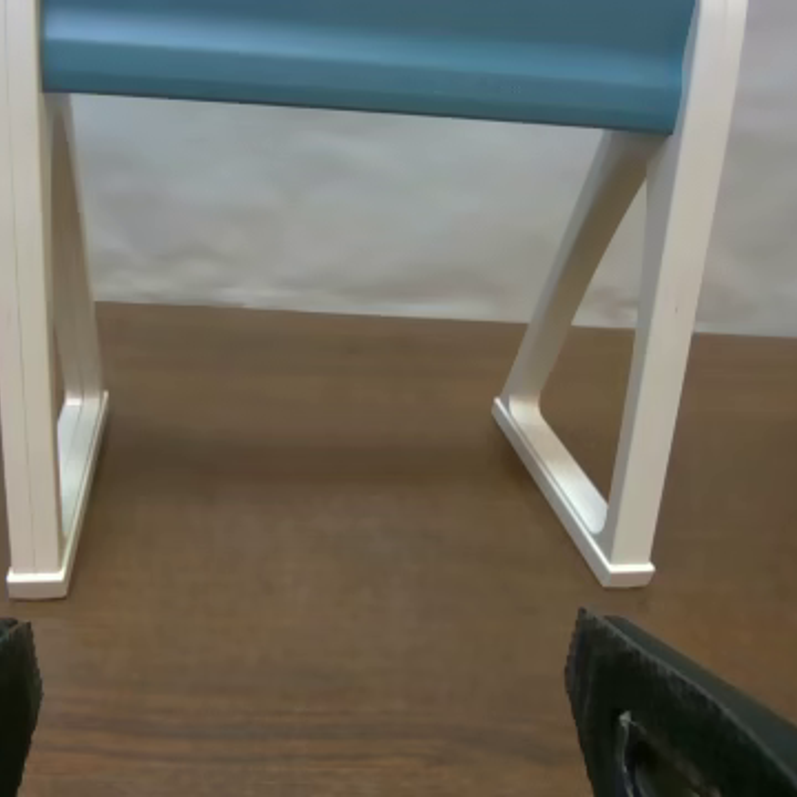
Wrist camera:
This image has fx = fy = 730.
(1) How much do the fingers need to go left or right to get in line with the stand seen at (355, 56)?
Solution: right 0.015 m
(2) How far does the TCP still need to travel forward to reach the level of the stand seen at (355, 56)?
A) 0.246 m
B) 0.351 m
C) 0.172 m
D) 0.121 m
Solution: A
